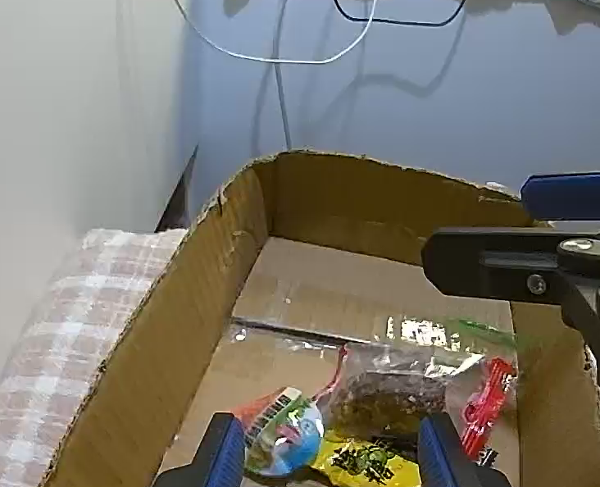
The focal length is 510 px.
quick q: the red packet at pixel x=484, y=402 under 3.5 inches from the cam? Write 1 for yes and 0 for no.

0

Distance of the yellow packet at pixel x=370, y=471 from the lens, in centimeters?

18.5 centimeters

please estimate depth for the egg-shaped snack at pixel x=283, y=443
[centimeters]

18.5 centimeters

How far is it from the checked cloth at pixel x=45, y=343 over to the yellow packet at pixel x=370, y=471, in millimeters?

180 millimeters

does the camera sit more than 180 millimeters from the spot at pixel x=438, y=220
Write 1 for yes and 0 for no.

1

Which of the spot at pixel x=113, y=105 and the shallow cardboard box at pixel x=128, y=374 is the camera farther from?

The spot at pixel x=113, y=105

